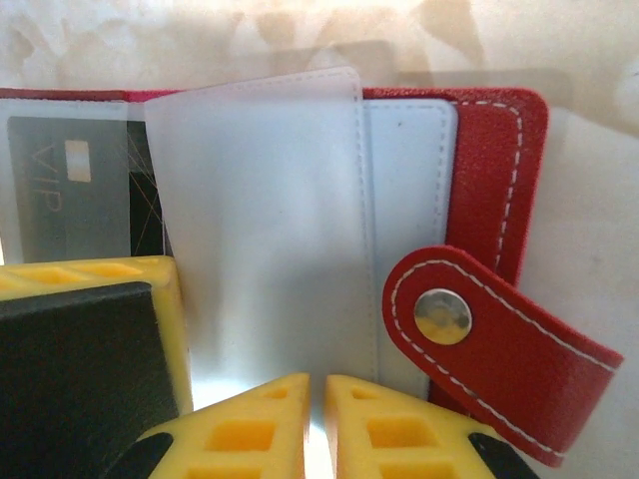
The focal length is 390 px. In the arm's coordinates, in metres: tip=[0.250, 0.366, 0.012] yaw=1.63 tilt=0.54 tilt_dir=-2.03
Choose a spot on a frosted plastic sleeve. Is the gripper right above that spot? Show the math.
Frosted plastic sleeve: at (270, 220)
Spot straight below the gripper: (322, 392)
Error right in the image: about -0.011 m
Error up in the image: about 0.042 m
Image right, in the arm's axes = (cos(yaw), sin(yaw)) = (cos(1.63), sin(1.63)) = (-0.059, 0.998)
Image up, in the arm's axes = (-sin(yaw), cos(yaw)) = (-0.998, -0.059)
Move = error right * image right + error up * image up = -0.011 * (-0.059, 0.998) + 0.042 * (-0.998, -0.059) = (-0.041, -0.013) m
New position = tip + move = (0.250, 0.366) + (-0.041, -0.013) = (0.209, 0.353) m
Distance to move = sqrt((-0.041)^2 + (-0.013)^2) = 0.043 m
Lined up (within 0.02 m)? 0.043 >= 0.02, so no
